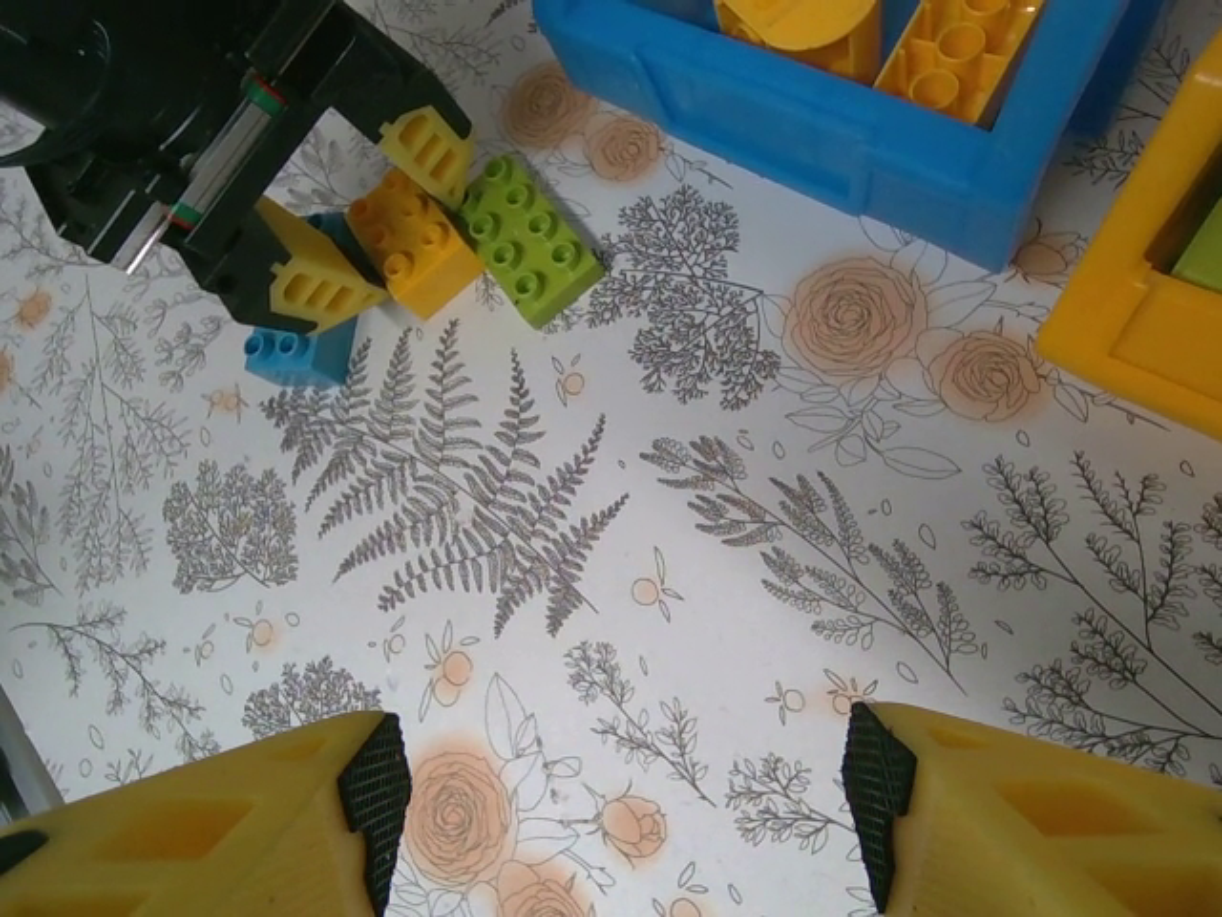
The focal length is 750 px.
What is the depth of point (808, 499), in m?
0.216
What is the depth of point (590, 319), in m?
0.255
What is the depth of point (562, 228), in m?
0.257
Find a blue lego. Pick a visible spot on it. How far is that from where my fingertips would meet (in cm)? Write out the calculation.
Where the fingertips would meet: pixel (626, 742), depth ≈ 9.3 cm
Blue lego: pixel (294, 362), depth ≈ 27.0 cm
Forward = object depth - fingertip depth = 27.0 - 9.3 = 17.7 cm
Right of the fingertips ≈ -11.8 cm
Down from the fingertips ≈ -7.0 cm
Total distance = √(forward² + right² + down²) = √(17.7² + (-11.8)² + (-7.0)²) = 22.4 cm
